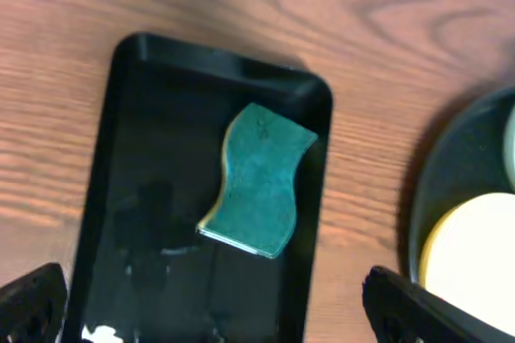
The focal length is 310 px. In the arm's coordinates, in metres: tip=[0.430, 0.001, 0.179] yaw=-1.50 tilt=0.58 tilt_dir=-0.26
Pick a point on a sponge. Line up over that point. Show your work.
Sponge: pixel (259, 181)
Spot straight below the gripper: (171, 228)
Gap right in the image ≈ 0.071 m
Gap up in the image ≈ 0.041 m
Image right, in the arm's axes = (cos(yaw), sin(yaw)) = (cos(-1.50), sin(-1.50)) = (0.071, -0.997)
Image up, in the arm's axes = (-sin(yaw), cos(yaw)) = (0.997, 0.071)
Move = gap right · image right + gap up · image up = 0.071 · (0.071, -0.997) + 0.041 · (0.997, 0.071) = (0.046, -0.068) m
Goal = tip + move = (0.430, 0.001) + (0.046, -0.068) = (0.476, -0.067) m
Distance to move = √(0.046² + (-0.068)²) = 0.082 m
Lined up before the move (within 0.02 m)? 0.082 ≥ 0.02, so no
